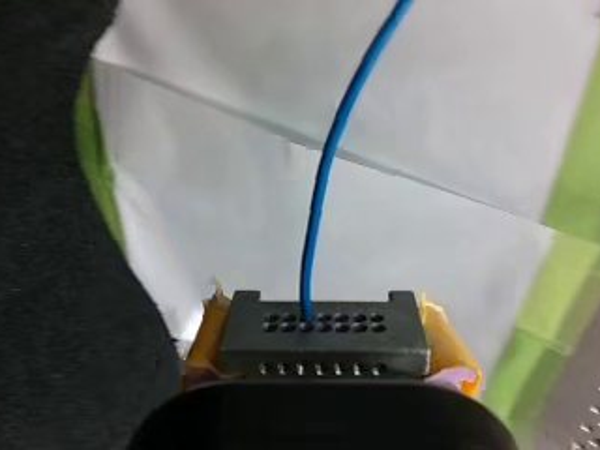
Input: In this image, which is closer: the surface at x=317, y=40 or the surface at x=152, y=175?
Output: It looks like the surface at x=317, y=40 is nearer.
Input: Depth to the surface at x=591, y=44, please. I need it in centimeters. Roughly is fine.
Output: 28 cm, roughly.
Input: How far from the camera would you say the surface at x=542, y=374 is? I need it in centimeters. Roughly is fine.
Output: Looks like 39 cm.
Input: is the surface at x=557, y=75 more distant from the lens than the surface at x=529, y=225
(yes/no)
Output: no
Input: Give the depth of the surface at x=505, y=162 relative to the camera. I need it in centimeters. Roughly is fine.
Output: It's roughly 33 cm from the lens.
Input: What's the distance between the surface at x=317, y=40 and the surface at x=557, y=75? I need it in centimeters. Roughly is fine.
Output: I get 15 cm.
